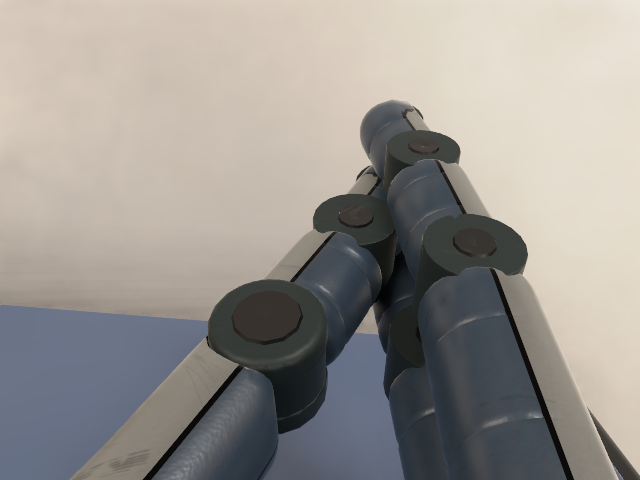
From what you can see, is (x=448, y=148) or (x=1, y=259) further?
(x=1, y=259)

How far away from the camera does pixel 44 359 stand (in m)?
0.166

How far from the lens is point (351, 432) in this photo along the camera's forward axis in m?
0.142

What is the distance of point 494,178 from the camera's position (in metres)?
0.235

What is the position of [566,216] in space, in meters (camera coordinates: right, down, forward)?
(0.107, -0.010, 0.234)

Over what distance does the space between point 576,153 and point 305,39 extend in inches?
5.12

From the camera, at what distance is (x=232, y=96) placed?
238 millimetres

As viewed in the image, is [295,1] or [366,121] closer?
[366,121]

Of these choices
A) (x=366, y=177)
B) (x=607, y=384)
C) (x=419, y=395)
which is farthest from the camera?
(x=607, y=384)

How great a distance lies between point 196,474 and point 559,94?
0.233 metres

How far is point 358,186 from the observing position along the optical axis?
10.6 cm

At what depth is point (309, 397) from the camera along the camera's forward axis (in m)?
0.079

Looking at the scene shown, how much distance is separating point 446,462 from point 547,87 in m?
0.218

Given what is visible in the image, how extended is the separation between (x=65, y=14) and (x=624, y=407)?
0.980 ft

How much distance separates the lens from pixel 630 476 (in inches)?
5.42

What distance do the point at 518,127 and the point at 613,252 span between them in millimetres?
68

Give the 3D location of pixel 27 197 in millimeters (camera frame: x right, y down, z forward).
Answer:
(-128, -19, 235)

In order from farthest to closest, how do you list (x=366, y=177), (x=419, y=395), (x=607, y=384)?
(x=607, y=384), (x=366, y=177), (x=419, y=395)

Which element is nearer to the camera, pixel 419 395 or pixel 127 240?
pixel 419 395

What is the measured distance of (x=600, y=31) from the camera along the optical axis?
0.240 meters

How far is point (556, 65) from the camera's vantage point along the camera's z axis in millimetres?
239

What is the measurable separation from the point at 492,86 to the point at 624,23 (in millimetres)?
66

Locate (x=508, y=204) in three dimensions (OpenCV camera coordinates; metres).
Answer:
(0.082, -0.015, 0.234)
